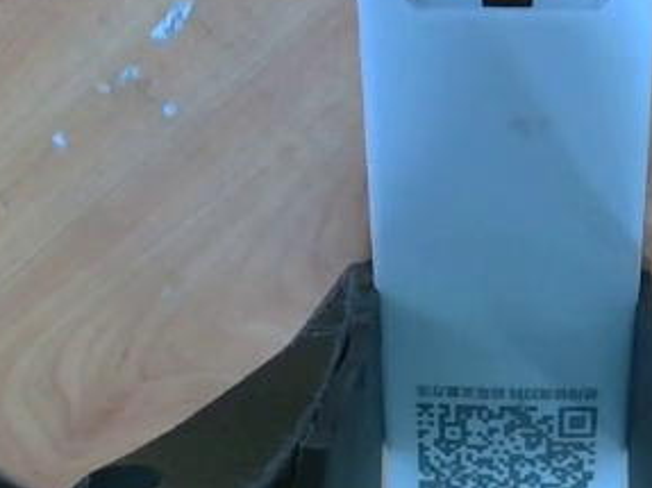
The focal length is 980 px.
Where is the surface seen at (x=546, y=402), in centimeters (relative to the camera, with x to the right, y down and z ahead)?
(3.0, 2.2, 13.3)

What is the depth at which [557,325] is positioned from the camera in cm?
12.8

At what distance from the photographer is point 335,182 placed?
14.9cm

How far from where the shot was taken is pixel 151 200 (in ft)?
0.52

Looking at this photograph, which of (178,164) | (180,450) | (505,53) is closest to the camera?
(180,450)

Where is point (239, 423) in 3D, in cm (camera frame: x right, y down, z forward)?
(-0.7, 1.6, 9.2)

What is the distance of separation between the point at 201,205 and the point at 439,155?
0.154ft

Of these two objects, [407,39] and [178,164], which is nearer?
[407,39]

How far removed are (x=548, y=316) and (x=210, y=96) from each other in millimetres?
59

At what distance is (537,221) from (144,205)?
64 mm

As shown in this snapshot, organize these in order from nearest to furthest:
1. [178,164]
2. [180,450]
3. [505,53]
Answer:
[180,450]
[505,53]
[178,164]

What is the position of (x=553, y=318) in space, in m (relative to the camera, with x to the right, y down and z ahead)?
(0.030, 0.010, 0.128)

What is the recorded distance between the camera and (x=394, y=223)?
0.13 meters

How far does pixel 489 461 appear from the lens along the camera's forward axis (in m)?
0.14

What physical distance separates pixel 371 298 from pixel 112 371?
2.35 inches

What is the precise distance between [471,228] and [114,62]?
59mm

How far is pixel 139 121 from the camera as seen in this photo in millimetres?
152

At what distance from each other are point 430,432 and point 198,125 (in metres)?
0.06

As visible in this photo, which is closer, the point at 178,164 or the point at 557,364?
the point at 557,364

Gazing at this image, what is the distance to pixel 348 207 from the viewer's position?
0.15m

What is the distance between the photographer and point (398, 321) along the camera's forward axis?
0.13 metres

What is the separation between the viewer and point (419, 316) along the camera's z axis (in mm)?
132
